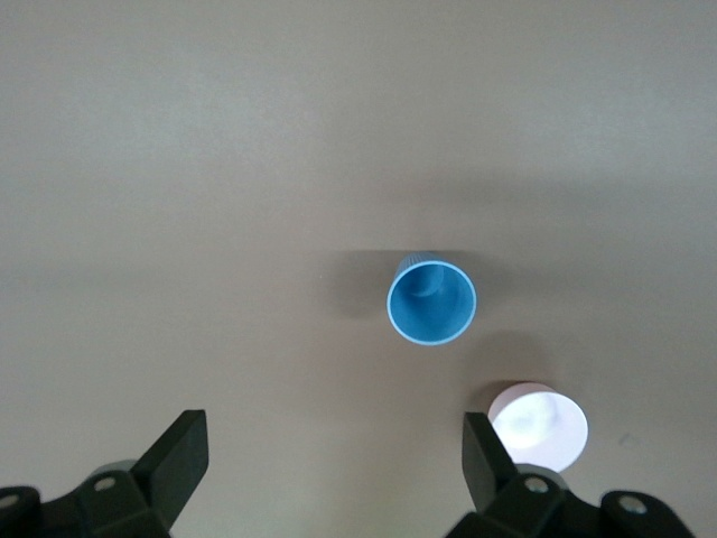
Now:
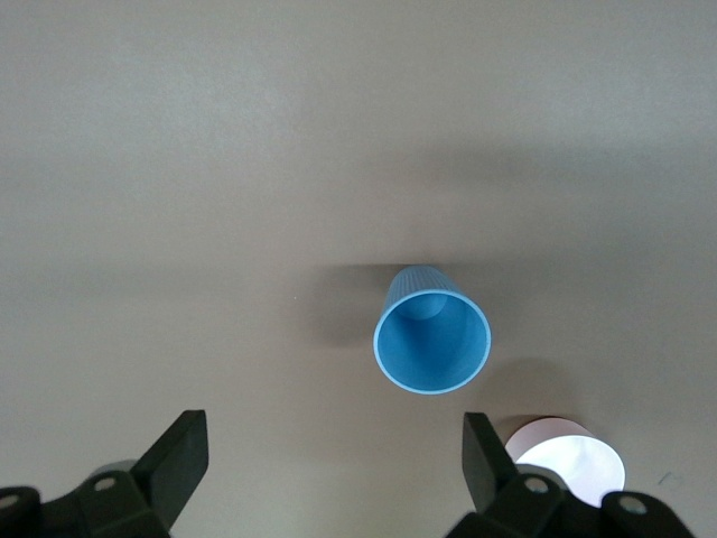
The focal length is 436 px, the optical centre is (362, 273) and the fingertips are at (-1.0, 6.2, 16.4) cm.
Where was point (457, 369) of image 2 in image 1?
[450, 325]
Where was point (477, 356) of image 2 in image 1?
[466, 315]
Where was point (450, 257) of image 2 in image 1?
[450, 246]
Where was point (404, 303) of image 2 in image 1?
[411, 272]
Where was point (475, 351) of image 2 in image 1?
[465, 312]
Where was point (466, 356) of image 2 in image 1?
[457, 316]
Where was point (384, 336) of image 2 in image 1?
[394, 300]
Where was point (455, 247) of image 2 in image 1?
[452, 237]
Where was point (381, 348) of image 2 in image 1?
[391, 306]
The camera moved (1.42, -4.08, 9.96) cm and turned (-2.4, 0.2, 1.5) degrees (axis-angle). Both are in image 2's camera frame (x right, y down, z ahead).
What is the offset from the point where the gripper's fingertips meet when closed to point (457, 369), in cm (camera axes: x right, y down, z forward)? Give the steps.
In image 1: (450, 325)
Lens distortion: small
Corrected for the turn = (450, 325) rotated by (2.4, -0.2, -1.5) degrees = (449, 304)
Parallax in y = 304 - 369 = -65 px
Pixels from centre = 304 - 273 = 31 px
Depth = (focal length × move down - pixels from centre × move ahead) / parallax = (436 × (-4.08) - 31 × 9.96) / (-65) = (-1778.88 - 308.76) / (-65) = -2087.64 / (-65) = 32.1 cm
Right of the camera = (x - centre x) × depth / focal length = (457 - 362) × 32.1 / 436 = 7.0 cm
Down from the camera = (y - centre y) × depth / focal length = (369 - 273) × 32.1 / 436 = 7.1 cm
Offset = (right, down, depth) - fingertips = (7.0, 7.1, 32.1) - (-1.0, 6.2, 16.4) = (8.0, 0.9, 15.7) cm
If I closed now, would that point be between the fingertips? no
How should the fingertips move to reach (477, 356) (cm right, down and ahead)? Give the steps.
In image 1: (466, 315)
Lens distortion: small
Corrected for the turn = (466, 315) rotated by (2.4, -0.2, -1.5) degrees = (465, 294)
Parallax in y = 294 - 356 = -62 px
Pixels from centre = 294 - 273 = 21 px
Depth = (focal length × move down - pixels from centre × move ahead) / parallax = (436 × (-4.08) - 21 × 9.96) / (-62) = (-1778.88 - 209.16) / (-62) = -1988.04 / (-62) = 32.1 cm
Right of the camera = (x - centre x) × depth / focal length = (477 - 362) × 32.1 / 436 = 8.5 cm
Down from the camera = (y - centre y) × depth / focal length = (356 - 273) × 32.1 / 436 = 6.1 cm
Offset = (right, down, depth) - fingertips = (8.5, 6.1, 32.1) - (-1.0, 6.2, 16.4) = (9.5, -0.1, 15.7) cm
If I closed now, would that point be between the fingertips? no
